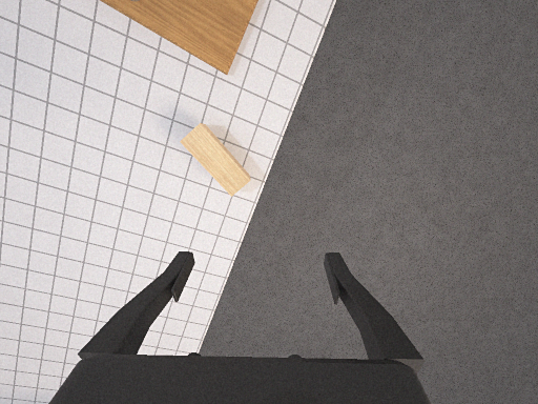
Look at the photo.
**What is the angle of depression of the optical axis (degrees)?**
72

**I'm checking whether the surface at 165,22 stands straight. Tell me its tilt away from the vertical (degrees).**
90

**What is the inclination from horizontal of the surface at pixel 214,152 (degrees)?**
1

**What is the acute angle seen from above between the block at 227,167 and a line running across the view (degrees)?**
51

